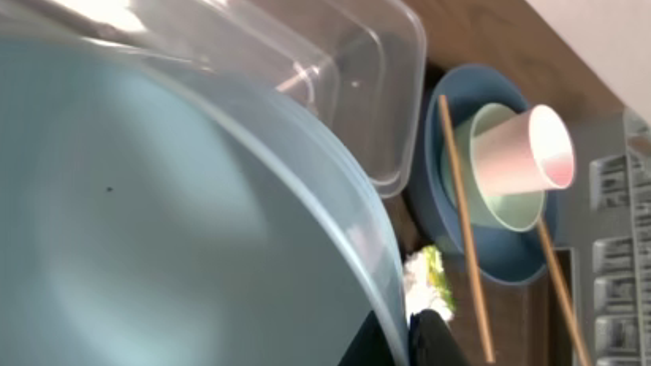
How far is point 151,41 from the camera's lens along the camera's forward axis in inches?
12.82

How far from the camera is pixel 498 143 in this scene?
0.434 m

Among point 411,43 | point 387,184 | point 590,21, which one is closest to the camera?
point 387,184

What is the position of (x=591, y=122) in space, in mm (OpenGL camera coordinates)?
(316, 71, -572)

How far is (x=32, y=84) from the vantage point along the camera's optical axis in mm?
102

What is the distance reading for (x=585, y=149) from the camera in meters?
0.567

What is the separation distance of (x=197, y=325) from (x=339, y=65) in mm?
286

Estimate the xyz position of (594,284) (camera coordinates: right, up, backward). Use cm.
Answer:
(27.7, -10.6, -50.3)

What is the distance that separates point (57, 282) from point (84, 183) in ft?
0.079

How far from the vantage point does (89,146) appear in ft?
0.377

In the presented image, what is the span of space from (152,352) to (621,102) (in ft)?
2.873

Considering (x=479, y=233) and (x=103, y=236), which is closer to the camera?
(x=103, y=236)

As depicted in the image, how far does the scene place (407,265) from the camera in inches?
15.72

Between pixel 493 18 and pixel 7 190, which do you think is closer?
pixel 7 190

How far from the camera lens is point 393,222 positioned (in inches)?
16.57

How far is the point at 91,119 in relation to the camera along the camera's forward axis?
111mm

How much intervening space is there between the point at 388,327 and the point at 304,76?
33.1cm

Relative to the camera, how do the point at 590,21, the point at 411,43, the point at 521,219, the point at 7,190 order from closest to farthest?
the point at 7,190, the point at 411,43, the point at 521,219, the point at 590,21

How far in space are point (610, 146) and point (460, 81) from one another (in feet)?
0.728

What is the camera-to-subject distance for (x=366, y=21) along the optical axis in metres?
0.339

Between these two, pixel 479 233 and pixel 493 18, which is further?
pixel 493 18

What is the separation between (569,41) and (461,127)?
390mm

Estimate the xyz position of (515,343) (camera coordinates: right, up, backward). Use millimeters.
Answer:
(185, -156, -488)
